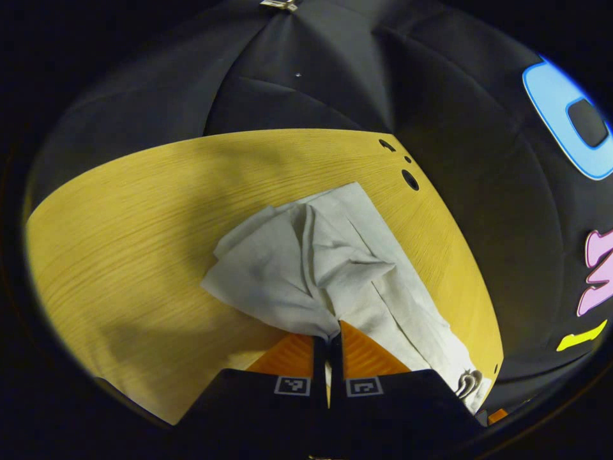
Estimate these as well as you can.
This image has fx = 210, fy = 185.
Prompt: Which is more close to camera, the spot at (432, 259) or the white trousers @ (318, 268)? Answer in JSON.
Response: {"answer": "white trousers @ (318, 268)"}

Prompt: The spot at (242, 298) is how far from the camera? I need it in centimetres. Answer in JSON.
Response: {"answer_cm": 11.8}

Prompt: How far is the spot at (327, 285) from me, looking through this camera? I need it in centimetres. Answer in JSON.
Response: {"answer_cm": 14.2}

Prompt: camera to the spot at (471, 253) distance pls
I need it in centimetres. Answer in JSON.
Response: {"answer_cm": 38.2}

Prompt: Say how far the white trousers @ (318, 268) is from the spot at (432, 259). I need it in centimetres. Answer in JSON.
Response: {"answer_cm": 20.7}

